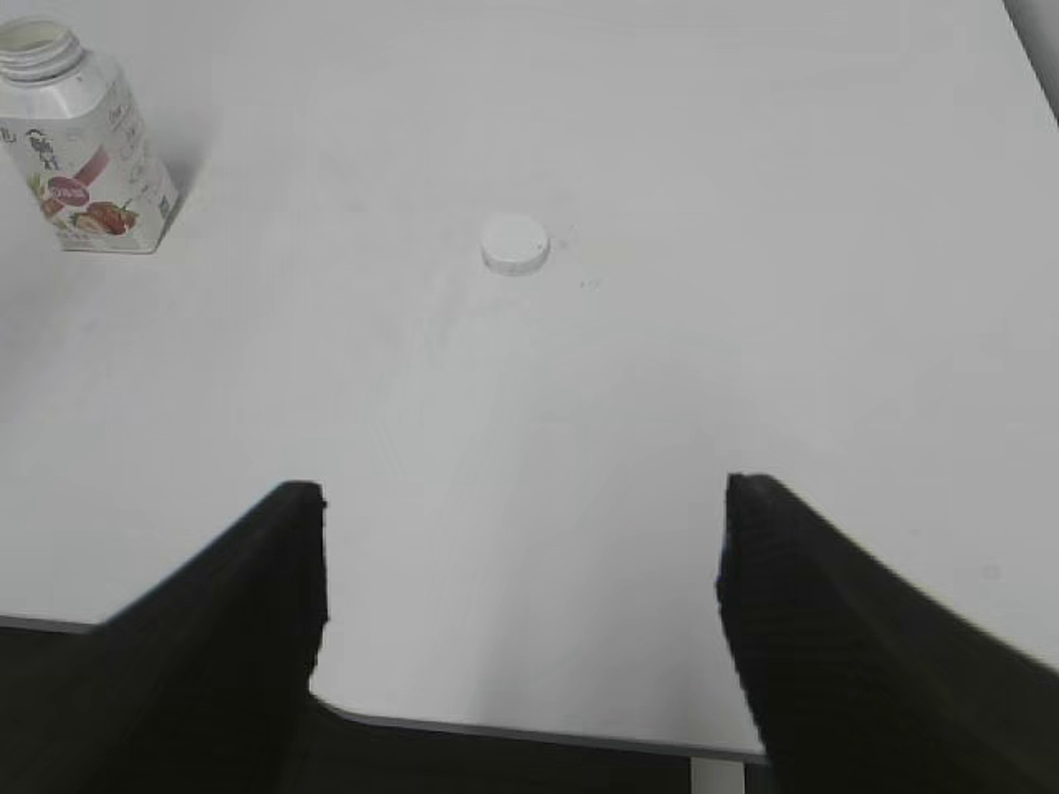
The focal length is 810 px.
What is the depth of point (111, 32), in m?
0.595
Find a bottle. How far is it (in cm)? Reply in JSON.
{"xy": [83, 139], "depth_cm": 40.5}
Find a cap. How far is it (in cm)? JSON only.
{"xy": [515, 247], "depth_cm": 45.5}
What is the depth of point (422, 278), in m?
0.453
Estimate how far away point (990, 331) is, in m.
0.425
